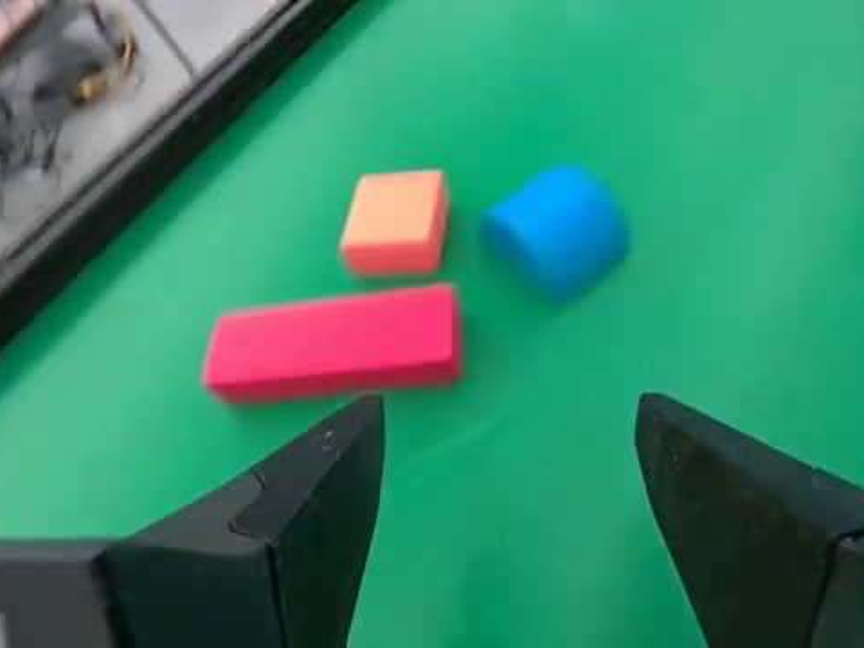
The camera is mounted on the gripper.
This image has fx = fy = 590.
Sweeping the gripper from the image's left edge toward its right edge, which object does it meet first, the rounded blue block located at x=557, y=229 or the red bar?
The red bar

If the salmon cube located at x=398, y=220 should be pushed toward the rounded blue block located at x=557, y=229, do the fingers go on its left or right side in the camera image?
Left

